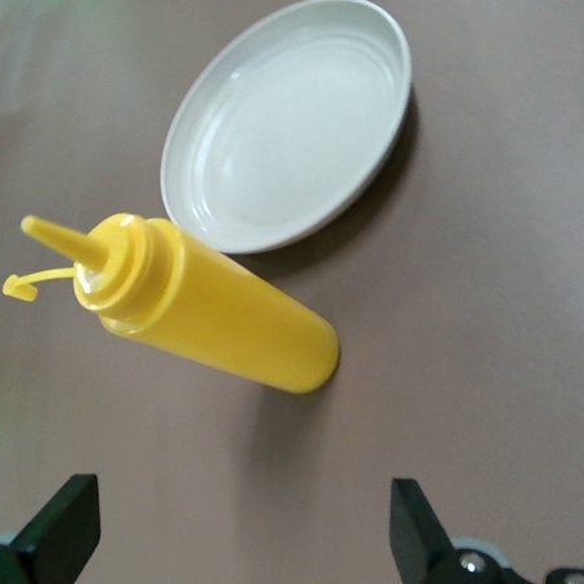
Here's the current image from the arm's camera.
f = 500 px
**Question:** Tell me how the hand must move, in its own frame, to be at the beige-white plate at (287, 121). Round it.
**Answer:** 0.02m right; 0.17m up; 0.22m forward

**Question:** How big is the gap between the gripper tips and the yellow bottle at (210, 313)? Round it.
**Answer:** 0.07m

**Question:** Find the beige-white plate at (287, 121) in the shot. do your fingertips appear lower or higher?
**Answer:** lower

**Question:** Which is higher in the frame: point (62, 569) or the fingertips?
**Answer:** the fingertips

